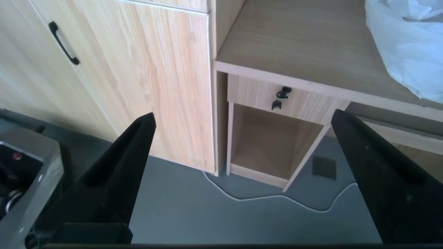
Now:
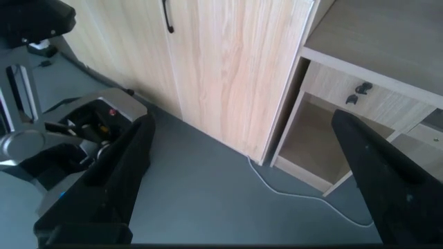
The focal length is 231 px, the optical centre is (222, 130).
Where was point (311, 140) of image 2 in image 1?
[260, 140]
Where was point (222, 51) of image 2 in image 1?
[137, 76]
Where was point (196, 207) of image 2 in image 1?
[157, 238]
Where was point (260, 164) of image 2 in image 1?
[216, 175]
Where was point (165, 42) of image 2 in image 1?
[75, 74]
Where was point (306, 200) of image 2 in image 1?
[267, 201]
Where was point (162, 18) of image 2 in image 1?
[61, 51]
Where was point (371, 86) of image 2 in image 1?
[290, 89]
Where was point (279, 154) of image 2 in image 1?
[232, 162]
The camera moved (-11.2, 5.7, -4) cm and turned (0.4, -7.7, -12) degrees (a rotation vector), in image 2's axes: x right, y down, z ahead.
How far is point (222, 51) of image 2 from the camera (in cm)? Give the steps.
Same point in image 1: (137, 76)
Lens distortion: small
With the camera's turn undone = (137, 76) rotated by (-0.4, 7.7, 12) degrees = (183, 67)
Disparity in x = 183 − 222 = -39 px
Pixels from centre = 183 − 222 = -39 px
Depth = (focal length × move right − pixels from centre × move ahead) / disparity = (231 × (-11.2) − (-39) × (-4)) / (-39) = (-2587.2 − 156) / (-39) = -2743.2 / (-39) = 70.3 cm
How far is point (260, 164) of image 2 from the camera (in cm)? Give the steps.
Same point in image 1: (216, 175)
Lens distortion: small
With the camera's turn undone = (216, 175) rotated by (-0.4, 7.7, 12) degrees = (237, 178)
Disparity in x = 237 − 260 = -23 px
Pixels from centre = 237 − 222 = 15 px
Depth = (focal length × move right − pixels from centre × move ahead) / disparity = (231 × (-11.2) − 15 × (-4)) / (-23) = (-2587.2 − (-60)) / (-23) = -2527.2 / (-23) = 109.9 cm
